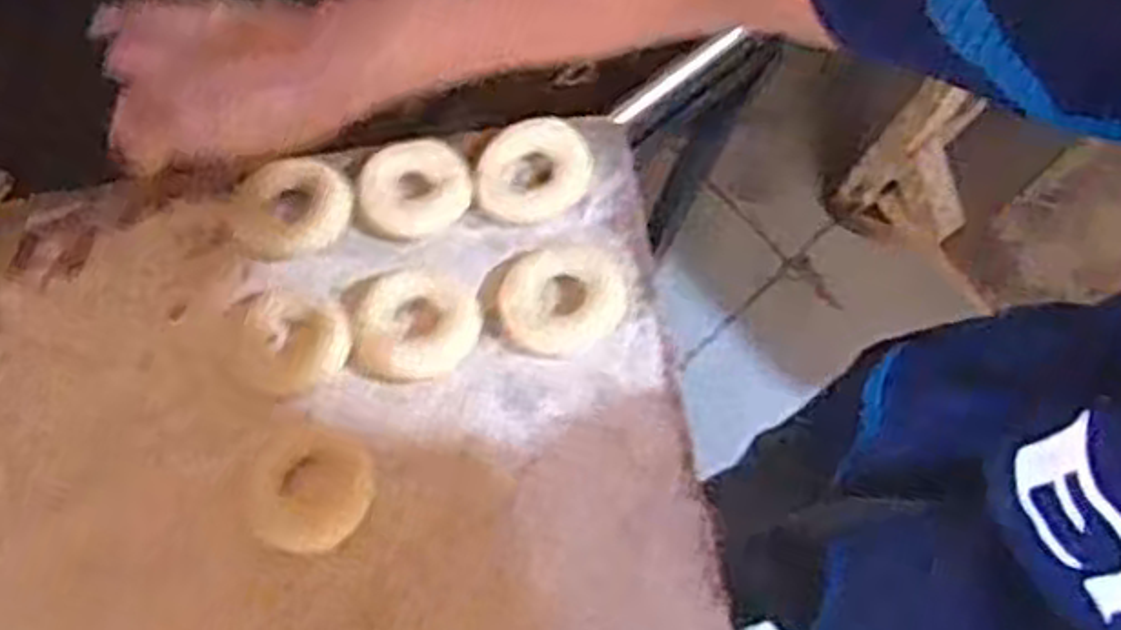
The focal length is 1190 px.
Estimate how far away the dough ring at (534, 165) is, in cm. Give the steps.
Opposite edges: (474, 171), (593, 171)
Real size ≈ 7.4 cm
Size in pixels = 593 − 474 = 119 px
Distance from the camera = focal length × real size ÷ size in pixels = 1190 × 7.4 ÷ 119 = 74.0 cm
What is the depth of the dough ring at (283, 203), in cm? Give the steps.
Opposite edges: (231, 208), (353, 208)
Real size ≈ 7.6 cm
Size in pixels = 353 − 231 = 122 px
Distance from the camera = focal length × real size ÷ size in pixels = 1190 × 7.6 ÷ 122 = 74.1 cm
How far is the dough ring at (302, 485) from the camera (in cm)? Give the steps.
Opposite edges: (305, 428), (305, 557)
Real size ≈ 7.0 cm
Size in pixels = 557 − 428 = 129 px
Distance from the camera = focal length × real size ÷ size in pixels = 1190 × 7.0 ÷ 129 = 64.6 cm
